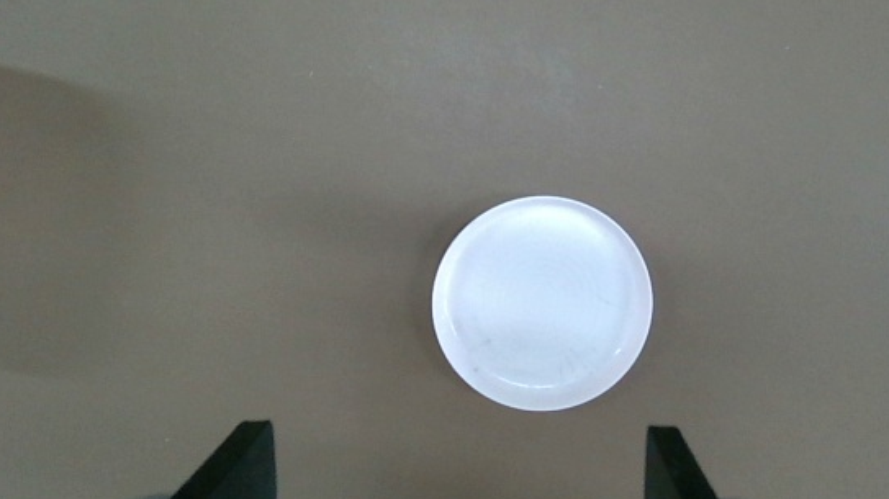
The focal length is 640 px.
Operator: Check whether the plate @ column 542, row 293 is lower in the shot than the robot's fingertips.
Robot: no
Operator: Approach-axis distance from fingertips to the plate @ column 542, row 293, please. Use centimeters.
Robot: 37.4 cm
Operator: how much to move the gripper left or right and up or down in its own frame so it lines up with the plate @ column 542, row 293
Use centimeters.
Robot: 4.4 cm to the right, 5.5 cm down
